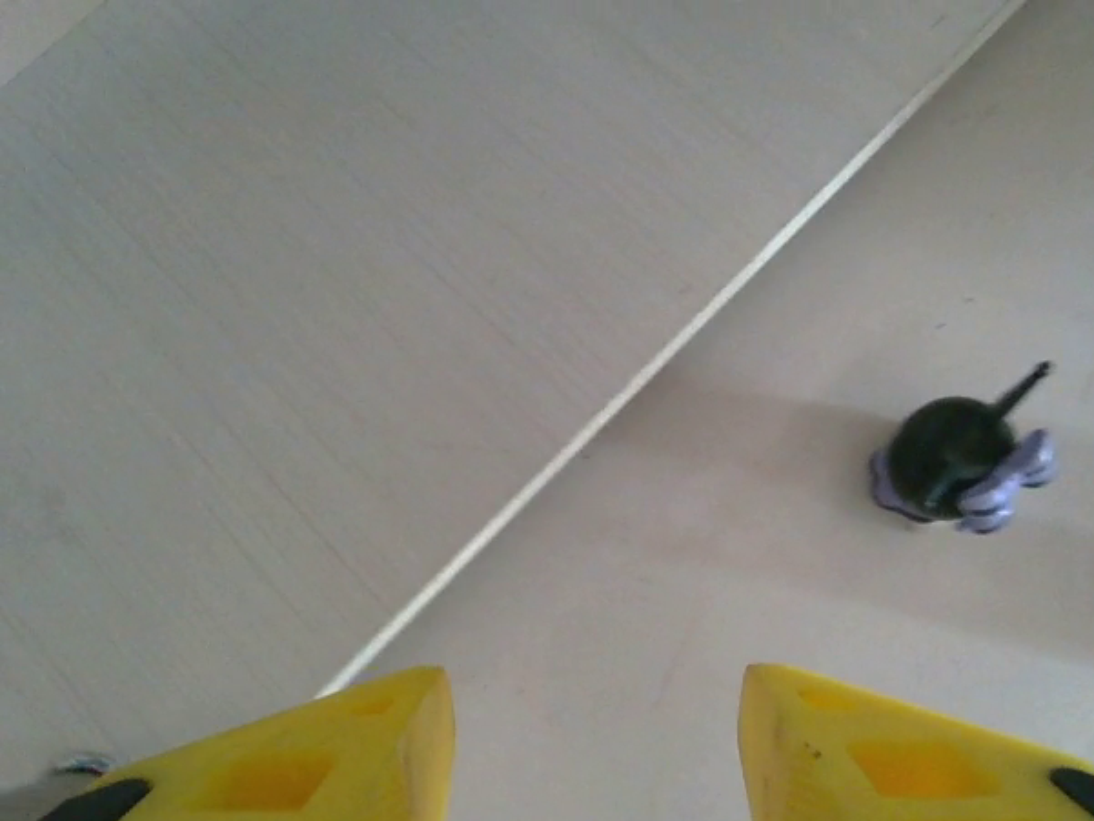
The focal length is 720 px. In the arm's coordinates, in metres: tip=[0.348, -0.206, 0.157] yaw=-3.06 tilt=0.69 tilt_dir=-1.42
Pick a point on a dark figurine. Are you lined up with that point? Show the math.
Dark figurine: at (956, 465)
Going straight down, the gripper lands at: (622, 650)
Offset right in the picture ~ 0.089 m
Offset up in the picture ~ 0.047 m
Picture right, in the arm's axes = (cos(yaw), sin(yaw)) = (cos(-3.06), sin(-3.06)) = (-0.997, -0.082)
Picture up, in the arm's axes = (-sin(yaw), cos(yaw)) = (0.082, -0.997)
Move = offset right * picture right + offset up * picture up = 0.089 * (-0.997, -0.082) + 0.047 * (0.082, -0.997) = (-0.085, -0.054) m
Target = tip + move = (0.348, -0.206) + (-0.085, -0.054) = (0.263, -0.260) m
Distance to move = sqrt((-0.085)**2 + (-0.054)**2) = 0.101 m
Lined up (within 0.02 m)? 0.101 >= 0.02, so no
